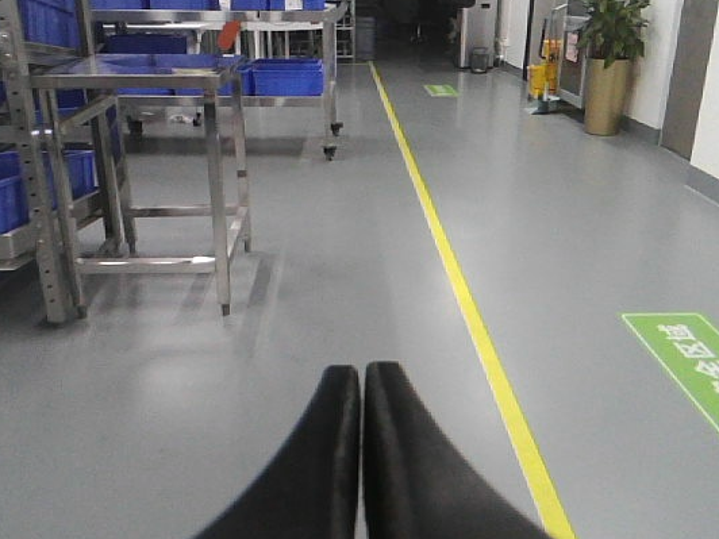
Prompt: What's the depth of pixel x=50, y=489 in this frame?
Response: About 1.45 m.

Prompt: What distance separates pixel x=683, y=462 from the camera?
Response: About 1.53 m.

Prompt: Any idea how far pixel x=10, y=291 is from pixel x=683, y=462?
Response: About 2.16 m.

